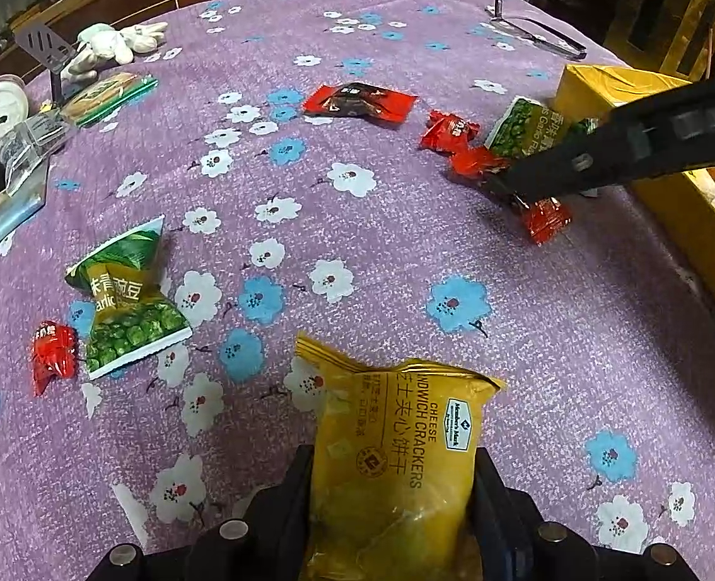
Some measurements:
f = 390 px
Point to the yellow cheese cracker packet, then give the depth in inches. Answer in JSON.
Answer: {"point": [395, 481], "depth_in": 3.4}
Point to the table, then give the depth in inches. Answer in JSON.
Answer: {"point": [521, 361], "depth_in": 5.4}
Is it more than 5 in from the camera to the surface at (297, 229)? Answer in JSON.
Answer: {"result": true}
